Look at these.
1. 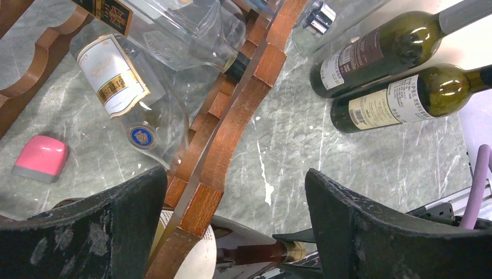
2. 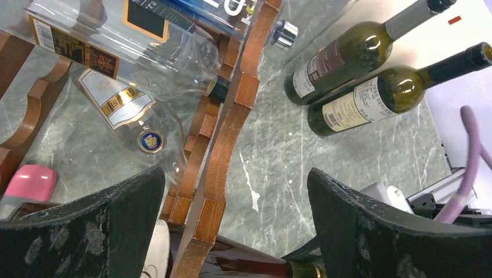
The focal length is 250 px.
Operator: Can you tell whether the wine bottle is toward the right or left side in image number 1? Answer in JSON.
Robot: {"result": "right"}
